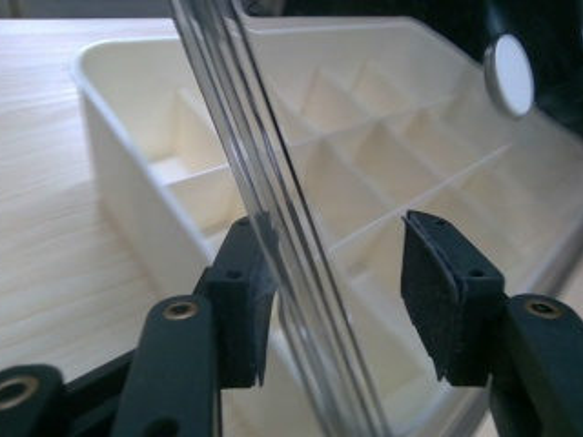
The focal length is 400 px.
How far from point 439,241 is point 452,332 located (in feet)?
0.067

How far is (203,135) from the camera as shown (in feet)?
0.709

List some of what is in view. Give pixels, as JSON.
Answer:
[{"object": "box", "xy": [124, 126]}]

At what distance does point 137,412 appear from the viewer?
0.050m

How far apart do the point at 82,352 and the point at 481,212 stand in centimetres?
22.3

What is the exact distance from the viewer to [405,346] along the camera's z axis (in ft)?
0.528

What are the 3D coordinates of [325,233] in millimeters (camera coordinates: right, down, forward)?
(22, 10, 251)

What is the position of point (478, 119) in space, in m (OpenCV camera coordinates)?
(0.153, -0.081, 0.319)

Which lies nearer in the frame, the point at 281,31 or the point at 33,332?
the point at 33,332

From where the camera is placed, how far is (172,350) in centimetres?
6.1

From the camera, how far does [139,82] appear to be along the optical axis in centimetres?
20.1

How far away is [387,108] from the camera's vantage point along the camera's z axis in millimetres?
327

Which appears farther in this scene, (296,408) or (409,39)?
(409,39)

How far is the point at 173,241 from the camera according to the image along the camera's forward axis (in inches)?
5.46

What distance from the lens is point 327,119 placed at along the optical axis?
295 mm

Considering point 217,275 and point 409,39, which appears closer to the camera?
point 217,275

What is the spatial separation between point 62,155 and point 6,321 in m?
0.100

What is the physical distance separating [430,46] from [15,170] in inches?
12.44
